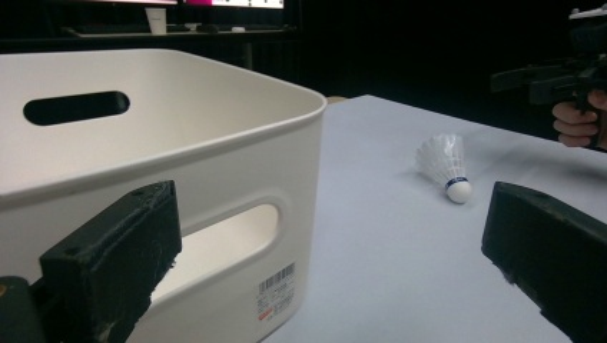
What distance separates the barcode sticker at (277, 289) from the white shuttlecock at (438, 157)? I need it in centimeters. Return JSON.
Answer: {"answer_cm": 27.2}
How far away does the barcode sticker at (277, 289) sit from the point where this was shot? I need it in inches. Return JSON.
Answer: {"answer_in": 7.0}
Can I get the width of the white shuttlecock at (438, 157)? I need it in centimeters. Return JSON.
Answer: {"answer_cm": 4.5}
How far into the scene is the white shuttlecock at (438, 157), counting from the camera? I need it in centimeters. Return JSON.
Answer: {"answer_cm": 36.8}
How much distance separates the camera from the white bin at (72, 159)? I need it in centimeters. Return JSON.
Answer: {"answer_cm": 29.7}
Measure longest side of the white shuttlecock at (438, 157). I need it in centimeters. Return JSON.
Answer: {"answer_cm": 7.5}
